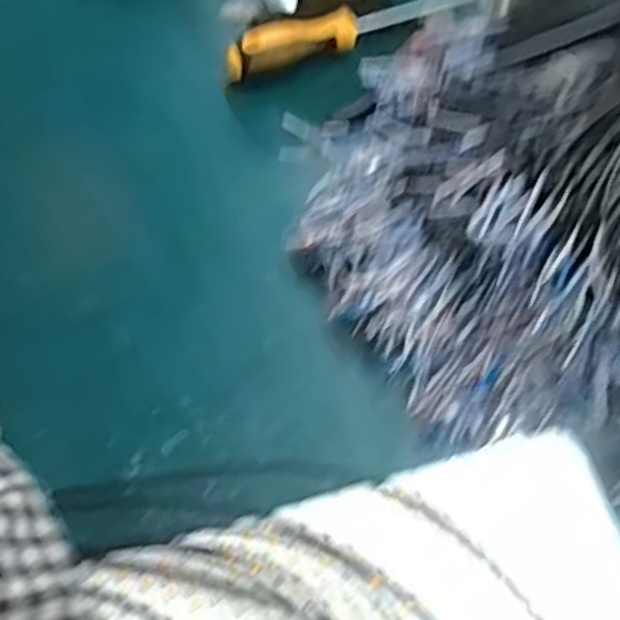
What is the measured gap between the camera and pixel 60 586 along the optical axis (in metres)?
0.292

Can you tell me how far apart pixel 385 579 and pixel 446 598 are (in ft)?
0.086

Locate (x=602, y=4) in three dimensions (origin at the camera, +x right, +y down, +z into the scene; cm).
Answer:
(16.3, -17.1, 43.8)

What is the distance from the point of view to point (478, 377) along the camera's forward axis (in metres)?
0.396

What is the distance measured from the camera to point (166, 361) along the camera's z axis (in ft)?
1.366

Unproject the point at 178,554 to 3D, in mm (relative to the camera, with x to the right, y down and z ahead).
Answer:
(-56, 103, 337)

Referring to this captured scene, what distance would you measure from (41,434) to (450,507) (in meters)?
0.199

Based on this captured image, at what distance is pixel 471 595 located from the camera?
13.32 inches

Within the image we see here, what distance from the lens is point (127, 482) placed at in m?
0.375

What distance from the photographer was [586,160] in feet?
1.286

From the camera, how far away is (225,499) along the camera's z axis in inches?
14.71

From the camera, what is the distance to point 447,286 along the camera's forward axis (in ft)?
1.324

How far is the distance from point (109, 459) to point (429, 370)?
164mm

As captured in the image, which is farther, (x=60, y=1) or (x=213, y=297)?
(x=60, y=1)

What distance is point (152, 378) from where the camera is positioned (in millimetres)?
409

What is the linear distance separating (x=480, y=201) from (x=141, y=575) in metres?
0.234

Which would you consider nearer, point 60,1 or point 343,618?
point 343,618

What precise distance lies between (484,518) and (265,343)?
0.472 feet

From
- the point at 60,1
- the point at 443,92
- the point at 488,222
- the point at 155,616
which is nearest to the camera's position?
the point at 155,616

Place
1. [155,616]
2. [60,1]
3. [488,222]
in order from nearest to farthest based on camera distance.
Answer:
[155,616] < [488,222] < [60,1]

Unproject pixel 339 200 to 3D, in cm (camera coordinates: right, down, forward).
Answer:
(1.6, -6.0, 42.8)

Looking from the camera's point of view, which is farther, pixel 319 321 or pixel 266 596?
pixel 319 321

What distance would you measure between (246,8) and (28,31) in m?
0.154
